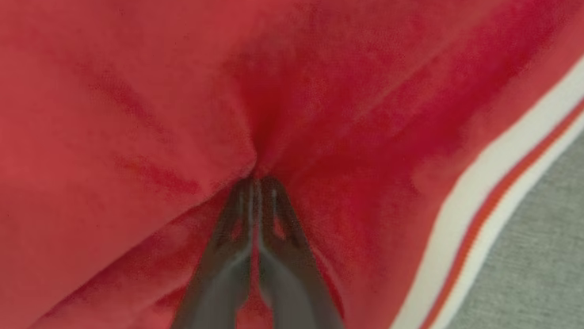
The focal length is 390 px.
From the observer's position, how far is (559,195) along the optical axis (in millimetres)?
110

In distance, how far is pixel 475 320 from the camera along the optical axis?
117mm

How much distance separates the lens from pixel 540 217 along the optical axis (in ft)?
0.363

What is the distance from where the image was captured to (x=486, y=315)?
0.116 meters

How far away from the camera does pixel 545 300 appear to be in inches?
4.55

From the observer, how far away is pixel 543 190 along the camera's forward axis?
0.109 meters
